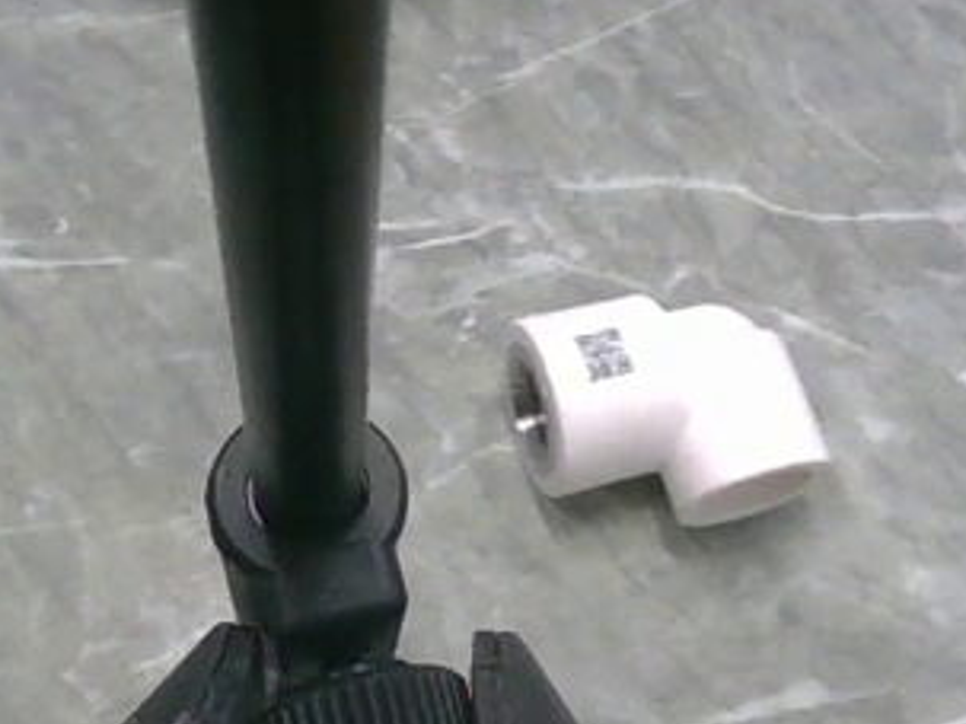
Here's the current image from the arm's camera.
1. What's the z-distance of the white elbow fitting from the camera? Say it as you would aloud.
eleven inches
